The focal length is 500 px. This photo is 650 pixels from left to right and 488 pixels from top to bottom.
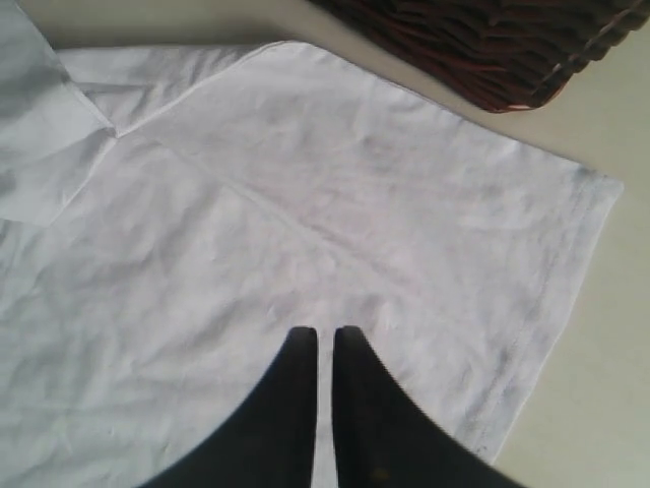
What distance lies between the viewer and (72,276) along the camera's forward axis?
30.5 centimetres

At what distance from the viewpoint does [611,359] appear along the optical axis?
0.294 meters

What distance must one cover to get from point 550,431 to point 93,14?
376 millimetres

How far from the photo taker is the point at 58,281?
305 millimetres

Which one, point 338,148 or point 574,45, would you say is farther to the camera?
point 338,148

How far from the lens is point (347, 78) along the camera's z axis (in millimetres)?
314

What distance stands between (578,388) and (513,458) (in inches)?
2.16

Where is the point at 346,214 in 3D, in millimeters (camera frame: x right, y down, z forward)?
(14, -5, 306)

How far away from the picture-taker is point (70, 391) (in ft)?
0.976

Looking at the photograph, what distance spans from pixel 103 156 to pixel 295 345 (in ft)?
0.837

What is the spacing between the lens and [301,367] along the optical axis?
94 mm

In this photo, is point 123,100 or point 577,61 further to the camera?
point 123,100

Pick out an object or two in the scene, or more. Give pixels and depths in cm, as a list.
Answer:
- basket [489,40]: 24.4 cm

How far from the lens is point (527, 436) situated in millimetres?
291

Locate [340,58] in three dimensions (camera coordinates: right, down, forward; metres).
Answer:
(0.011, -0.103, 0.315)

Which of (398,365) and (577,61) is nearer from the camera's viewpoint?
(577,61)

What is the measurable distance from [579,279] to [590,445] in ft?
0.312

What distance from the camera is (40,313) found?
0.303 meters
